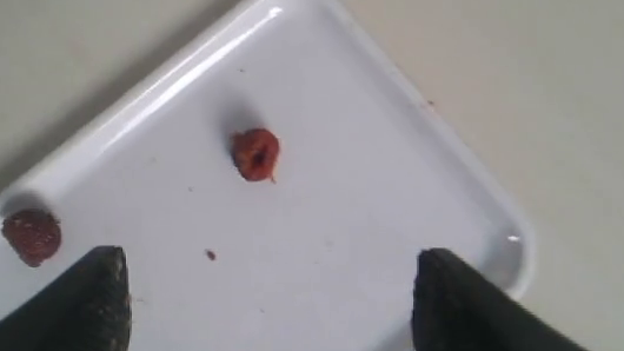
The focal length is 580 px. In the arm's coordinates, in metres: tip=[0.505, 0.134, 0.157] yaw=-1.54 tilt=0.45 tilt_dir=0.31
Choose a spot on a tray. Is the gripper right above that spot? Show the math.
Tray: pixel (279, 333)
Where the gripper would land: (309, 215)
Gap right in the picture ≈ -0.014 m
Gap up in the picture ≈ -0.059 m
Picture right, in the arm's axes = (cos(yaw), sin(yaw)) = (cos(-1.54), sin(-1.54)) = (0.031, -1.000)
Picture up, in the arm's axes = (-sin(yaw), cos(yaw)) = (1.000, 0.031)
Move = gap right * picture right + gap up * picture up = -0.014 * (0.031, -1.000) + (-0.059) * (1.000, 0.031) = (-0.059, 0.012) m
New position = tip + move = (0.505, 0.134) + (-0.059, 0.012) = (0.446, 0.146) m
Distance to move = sqrt((-0.059)^2 + 0.012^2) = 0.060 m
Lined up (within 0.02 m)? 0.060 >= 0.02, so no
